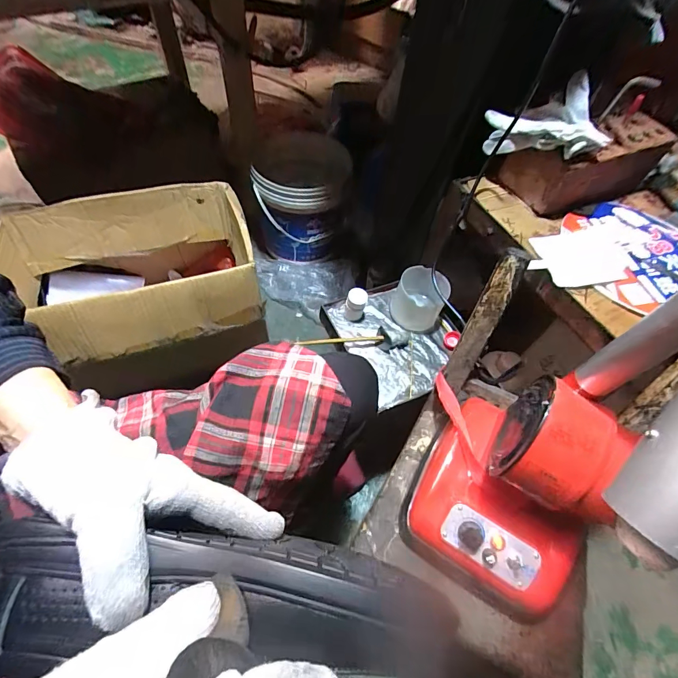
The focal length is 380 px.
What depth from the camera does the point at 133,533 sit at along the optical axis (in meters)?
0.201

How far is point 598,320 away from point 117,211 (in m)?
0.868

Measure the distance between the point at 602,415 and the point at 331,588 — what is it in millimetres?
306

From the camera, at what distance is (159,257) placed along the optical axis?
36.15 inches

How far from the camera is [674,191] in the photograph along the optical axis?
62.3cm

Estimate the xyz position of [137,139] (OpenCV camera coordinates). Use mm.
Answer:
(-565, -559, 1054)

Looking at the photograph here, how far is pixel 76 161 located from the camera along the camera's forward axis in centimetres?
103.1

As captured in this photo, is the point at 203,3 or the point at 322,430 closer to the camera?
the point at 322,430

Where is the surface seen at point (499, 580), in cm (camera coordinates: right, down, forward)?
(18.3, 27.5, 42.8)

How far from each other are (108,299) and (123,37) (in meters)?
2.262

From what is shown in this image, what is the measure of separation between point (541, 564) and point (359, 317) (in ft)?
1.469

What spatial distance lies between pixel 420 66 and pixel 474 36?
17.1 cm

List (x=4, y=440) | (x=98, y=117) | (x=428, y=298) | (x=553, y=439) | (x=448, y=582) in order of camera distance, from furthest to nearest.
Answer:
(x=98, y=117), (x=428, y=298), (x=448, y=582), (x=553, y=439), (x=4, y=440)

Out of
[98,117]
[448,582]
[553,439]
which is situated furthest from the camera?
[98,117]

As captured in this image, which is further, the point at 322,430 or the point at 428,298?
the point at 428,298

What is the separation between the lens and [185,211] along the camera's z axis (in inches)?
31.44

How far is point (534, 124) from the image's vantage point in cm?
51.7

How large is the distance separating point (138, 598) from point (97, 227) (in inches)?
31.16

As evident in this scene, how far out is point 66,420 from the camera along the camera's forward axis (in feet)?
0.762

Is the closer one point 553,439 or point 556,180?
point 553,439

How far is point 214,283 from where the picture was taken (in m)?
0.643

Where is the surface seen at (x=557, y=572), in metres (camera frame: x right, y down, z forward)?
(0.249, 0.266, 0.428)

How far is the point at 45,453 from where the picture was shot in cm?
21.7
